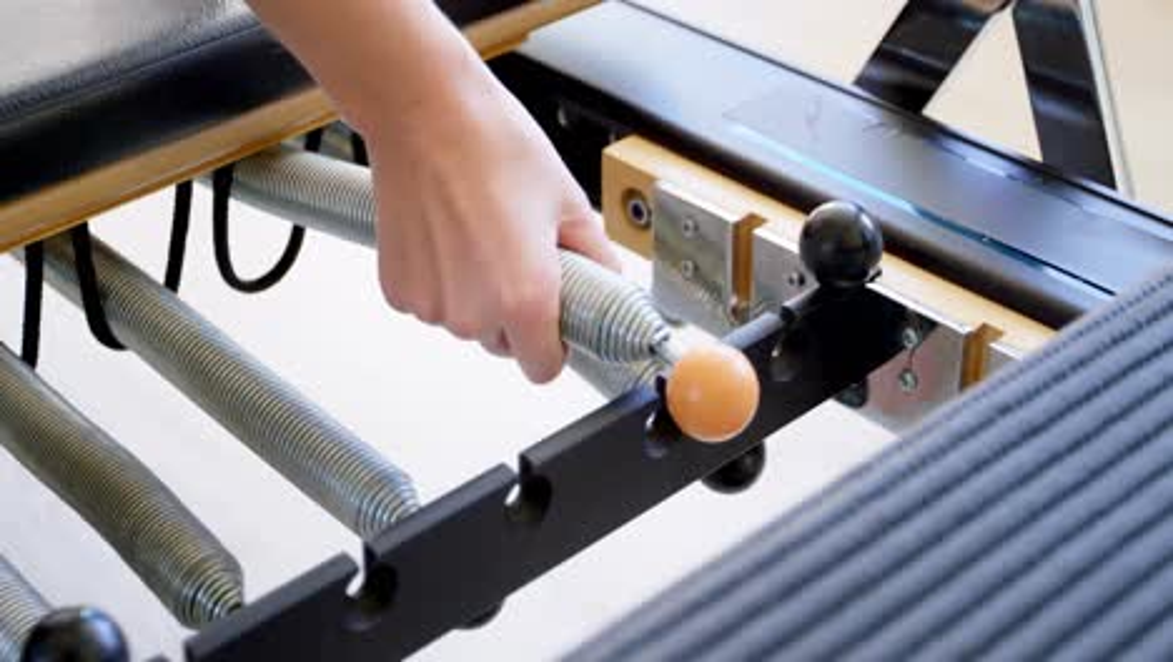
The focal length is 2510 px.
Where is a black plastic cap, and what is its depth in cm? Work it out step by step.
Position in the image: (840, 246)
Endpoints: (820, 206), (863, 282)
Span in the image = √((863 − 820)² + (282 − 206)²) = 87 px
Physical span ≈ 3.5 cm
Depth = focal length × physical span ÷ span in the image = 2510 × 3.5 ÷ 87 = 101.0 cm
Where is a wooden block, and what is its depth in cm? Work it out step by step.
Position in the image: (788, 224)
Endpoints: (607, 164), (1038, 344)
Span in the image = √((1038 − 607)² + (344 − 164)²) = 467 px
Physical span ≈ 21.8 cm
Depth = focal length × physical span ÷ span in the image = 2510 × 21.8 ÷ 467 = 117.2 cm
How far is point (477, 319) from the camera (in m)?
0.99
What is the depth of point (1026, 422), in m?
0.84
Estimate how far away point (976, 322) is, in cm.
108.1
